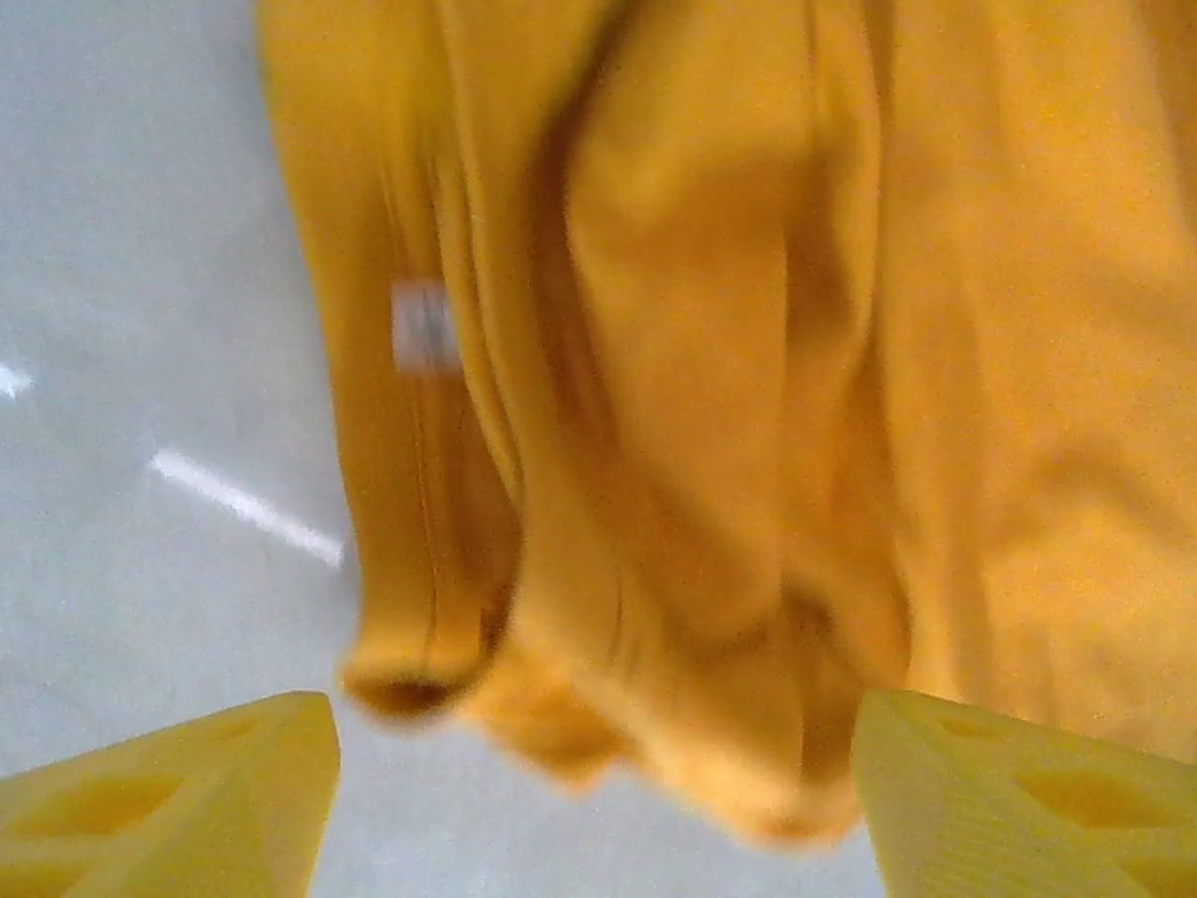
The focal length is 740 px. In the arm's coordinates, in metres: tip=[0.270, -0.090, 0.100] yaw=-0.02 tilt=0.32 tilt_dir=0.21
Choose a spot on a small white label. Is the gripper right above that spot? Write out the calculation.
Small white label: pixel (427, 322)
Going straight down, the gripper lands at: (484, 495)
Offset right in the image ≈ -0.009 m
Offset up in the image ≈ 0.037 m
Image right, in the arm's axes = (cos(yaw), sin(yaw)) = (cos(-0.02), sin(-0.02)) = (1.000, -0.020)
Image up, in the arm's axes = (-sin(yaw), cos(yaw)) = (0.020, 1.000)
Move = offset right · image right + offset up · image up = -0.009 · (1.000, -0.020) + 0.037 · (0.020, 1.000) = (-0.008, 0.037) m
New position = tip + move = (0.270, -0.090) + (-0.008, 0.037) = (0.262, -0.053) m
Distance to move = √((-0.008)² + 0.037²) = 0.038 m
Lined up (within 0.02 m)? 0.038 ≥ 0.02, so no
